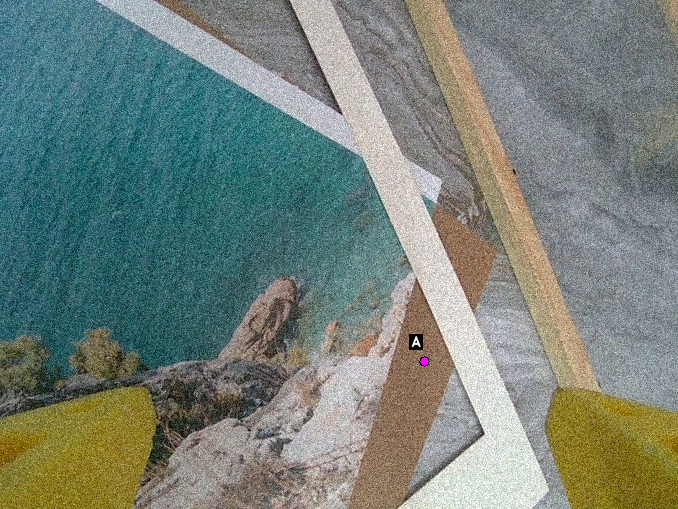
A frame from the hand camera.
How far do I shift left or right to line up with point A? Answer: Right by 4 cm
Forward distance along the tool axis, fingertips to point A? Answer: About 10 cm
